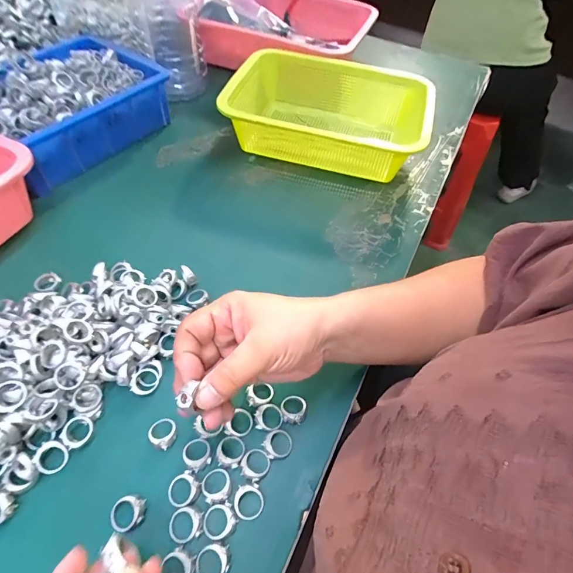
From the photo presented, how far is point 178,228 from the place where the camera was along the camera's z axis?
442mm

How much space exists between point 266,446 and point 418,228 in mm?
315

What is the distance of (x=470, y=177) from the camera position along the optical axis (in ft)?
3.96

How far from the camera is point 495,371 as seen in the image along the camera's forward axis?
192mm

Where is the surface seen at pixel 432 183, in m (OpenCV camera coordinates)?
(0.202, -0.142, 0.503)

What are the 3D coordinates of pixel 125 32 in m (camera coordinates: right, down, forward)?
(-0.244, -0.384, 0.551)

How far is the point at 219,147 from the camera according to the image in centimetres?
51.3

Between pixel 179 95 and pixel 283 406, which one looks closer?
pixel 283 406

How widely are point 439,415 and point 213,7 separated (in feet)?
2.28

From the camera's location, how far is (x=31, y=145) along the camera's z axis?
1.340ft

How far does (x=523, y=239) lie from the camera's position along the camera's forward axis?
11.73 inches

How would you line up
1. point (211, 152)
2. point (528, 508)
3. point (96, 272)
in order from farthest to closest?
1. point (211, 152)
2. point (96, 272)
3. point (528, 508)

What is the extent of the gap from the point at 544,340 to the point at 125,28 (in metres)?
0.67

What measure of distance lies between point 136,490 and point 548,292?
312 mm

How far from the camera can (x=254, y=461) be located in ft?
0.93

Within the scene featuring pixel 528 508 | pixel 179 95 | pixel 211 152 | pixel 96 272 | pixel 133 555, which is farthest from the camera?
pixel 179 95

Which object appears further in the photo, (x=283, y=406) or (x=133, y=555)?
(x=283, y=406)

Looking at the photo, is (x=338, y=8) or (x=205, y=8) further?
(x=338, y=8)

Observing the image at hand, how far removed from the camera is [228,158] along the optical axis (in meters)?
0.50

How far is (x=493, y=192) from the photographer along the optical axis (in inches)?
63.81

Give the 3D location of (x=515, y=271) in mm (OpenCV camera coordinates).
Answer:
(186, -12, 295)

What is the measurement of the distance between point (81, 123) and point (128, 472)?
0.39 meters

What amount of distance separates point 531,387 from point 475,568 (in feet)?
0.26
